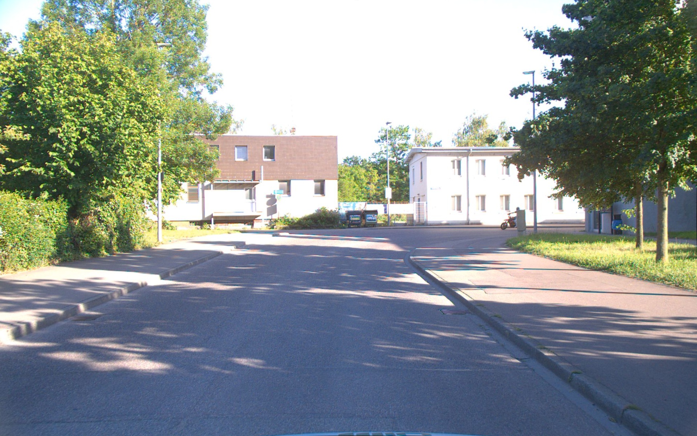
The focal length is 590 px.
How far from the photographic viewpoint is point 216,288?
11994 mm

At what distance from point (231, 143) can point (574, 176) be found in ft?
128

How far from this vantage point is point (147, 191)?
26369mm

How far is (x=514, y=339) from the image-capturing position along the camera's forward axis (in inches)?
288

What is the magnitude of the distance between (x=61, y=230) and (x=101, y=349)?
1169 centimetres

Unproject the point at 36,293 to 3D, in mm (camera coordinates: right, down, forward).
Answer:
(-5873, 1392, 10844)

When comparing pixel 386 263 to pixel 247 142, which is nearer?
pixel 386 263

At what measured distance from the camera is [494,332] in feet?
25.4

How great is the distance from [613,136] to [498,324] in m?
6.60

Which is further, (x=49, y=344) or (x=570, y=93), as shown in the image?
(x=570, y=93)

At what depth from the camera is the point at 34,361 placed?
21.5 ft

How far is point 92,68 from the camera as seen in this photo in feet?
59.5

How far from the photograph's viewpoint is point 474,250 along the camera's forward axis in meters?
19.8

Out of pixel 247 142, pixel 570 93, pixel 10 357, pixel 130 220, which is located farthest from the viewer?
pixel 247 142

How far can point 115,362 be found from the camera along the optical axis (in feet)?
20.5

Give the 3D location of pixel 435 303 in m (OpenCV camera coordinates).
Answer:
(1.39, 1.44, 10.02)

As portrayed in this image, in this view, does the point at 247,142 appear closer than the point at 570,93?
No

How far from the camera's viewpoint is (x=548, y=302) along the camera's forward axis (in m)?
9.13

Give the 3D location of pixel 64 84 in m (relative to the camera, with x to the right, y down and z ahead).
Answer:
(-8.78, -3.76, 17.74)

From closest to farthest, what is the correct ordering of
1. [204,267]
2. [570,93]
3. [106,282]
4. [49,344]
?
1. [49,344]
2. [570,93]
3. [106,282]
4. [204,267]

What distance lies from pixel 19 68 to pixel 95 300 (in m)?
10.7

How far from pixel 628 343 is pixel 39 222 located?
15.0 m

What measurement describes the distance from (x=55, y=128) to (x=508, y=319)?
14.4m
